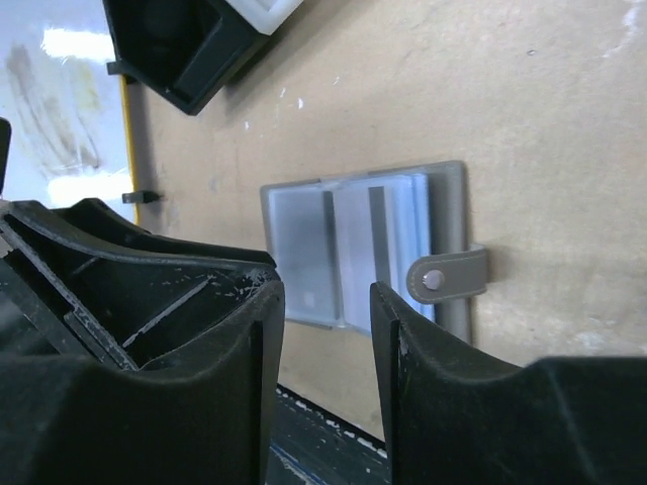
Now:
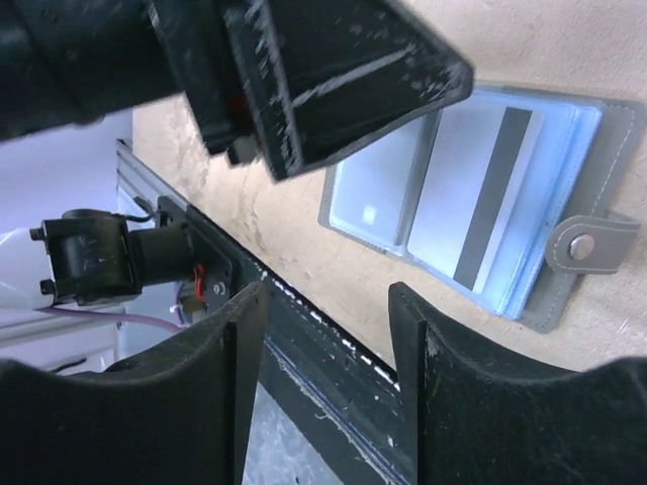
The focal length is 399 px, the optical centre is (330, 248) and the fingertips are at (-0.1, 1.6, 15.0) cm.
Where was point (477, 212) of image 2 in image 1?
[377, 272]
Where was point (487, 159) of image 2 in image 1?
[370, 228]
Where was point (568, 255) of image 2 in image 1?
[427, 289]
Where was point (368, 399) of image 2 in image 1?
[362, 474]
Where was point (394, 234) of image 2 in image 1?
[333, 310]
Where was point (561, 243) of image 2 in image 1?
[416, 281]
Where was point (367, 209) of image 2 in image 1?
[307, 295]
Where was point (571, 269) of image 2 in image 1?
[436, 299]
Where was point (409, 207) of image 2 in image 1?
[335, 282]
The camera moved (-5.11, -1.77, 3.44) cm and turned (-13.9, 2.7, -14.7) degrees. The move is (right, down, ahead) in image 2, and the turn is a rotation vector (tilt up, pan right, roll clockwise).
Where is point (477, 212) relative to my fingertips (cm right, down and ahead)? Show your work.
Match in image 1: (377, 272)
Lens distortion: small
Corrected for the turn = (377, 272) rotated by (13.9, -2.7, 14.7) degrees = (363, 184)
Disparity in x = 363 - 477 = -114 px
Pixels from centre = 363 - 330 = 33 px
Depth = (focal length · move right - pixels from centre · move ahead) / disparity = (399 · (-5.11) - 33 · 3.44) / (-114) = (-2038.89 - 113.52) / (-114) = -2152.41 / (-114) = 18.9 cm
Right of the camera = (x - centre x) · depth / focal length = (477 - 330) · 18.9 / 399 = 7.0 cm
Down from the camera = (y - centre y) · depth / focal length = (212 - 248) · 18.9 / 399 = -1.7 cm
Offset = (right, down, depth) - fingertips = (7.0, -1.7, 18.9) - (-0.1, 1.6, 15.0) = (7.1, -3.3, 3.9) cm
If I closed now, would that point be between the fingertips? no
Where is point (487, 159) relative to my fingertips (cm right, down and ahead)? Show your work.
Match in image 1: (370, 228)
Lens distortion: small
Corrected for the turn = (370, 228) rotated by (13.9, -2.7, 14.7) degrees = (369, 138)
Disparity in x = 369 - 487 = -118 px
Pixels from centre = 369 - 330 = 39 px
Depth = (focal length · move right - pixels from centre · move ahead) / disparity = (399 · (-5.11) - 39 · 3.44) / (-118) = (-2038.89 - 134.16) / (-118) = -2173.05 / (-118) = 18.4 cm
Right of the camera = (x - centre x) · depth / focal length = (487 - 330) · 18.4 / 399 = 7.2 cm
Down from the camera = (y - centre y) · depth / focal length = (159 - 248) · 18.4 / 399 = -4.1 cm
Offset = (right, down, depth) - fingertips = (7.2, -4.1, 18.4) - (-0.1, 1.6, 15.0) = (7.3, -5.7, 3.4) cm
If I closed now, would that point be between the fingertips? no
